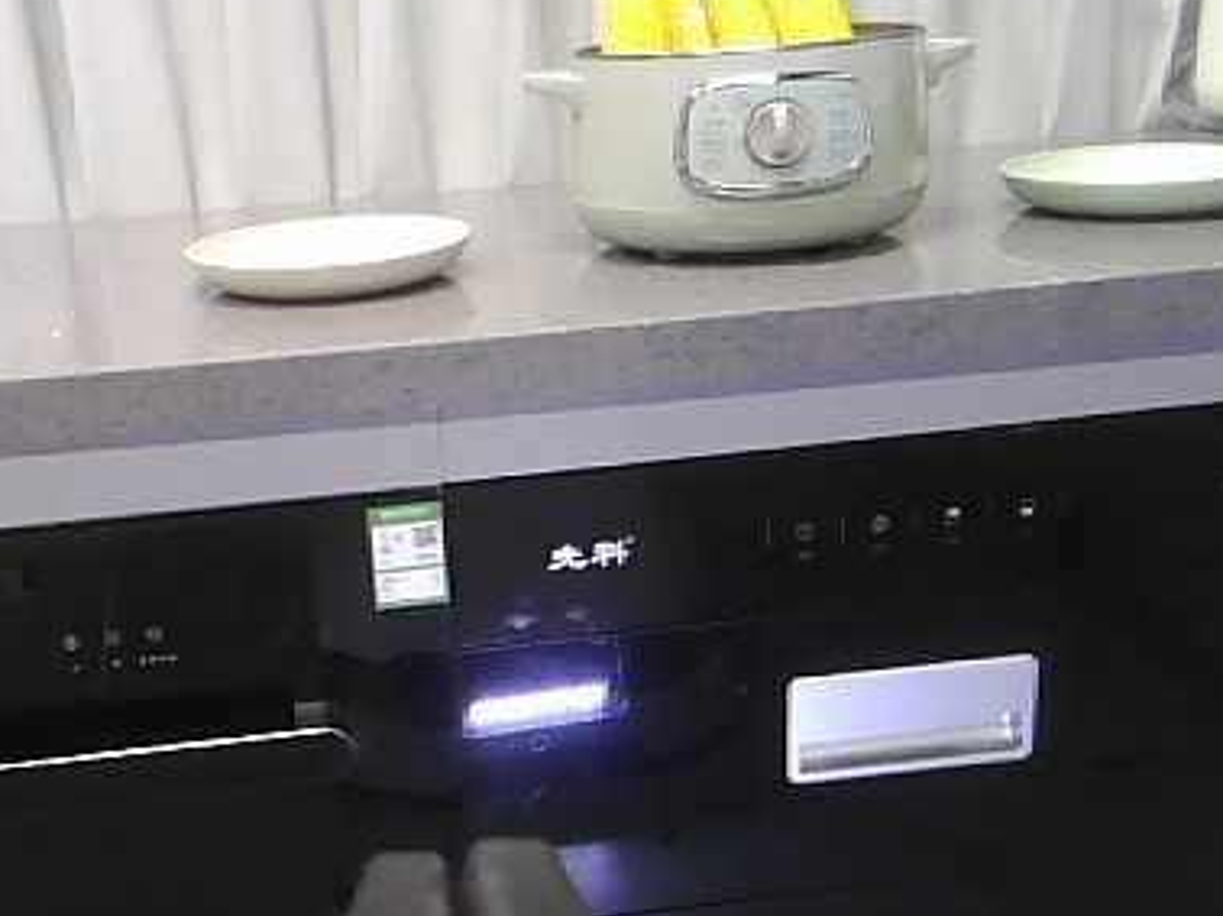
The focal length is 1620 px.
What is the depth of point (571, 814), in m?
1.043
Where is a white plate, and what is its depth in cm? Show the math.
Pixel: (399, 263)
Opposite edges: (186, 255), (457, 255)
Span in pixels = 457 − 186 = 271 px
Physical span ≈ 18.8 cm
Distance from the camera = focal length × physical span ÷ span in pixels = 1620 × 18.8 ÷ 271 = 112.4 cm
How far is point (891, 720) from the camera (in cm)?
104.6
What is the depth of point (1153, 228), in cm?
107.2
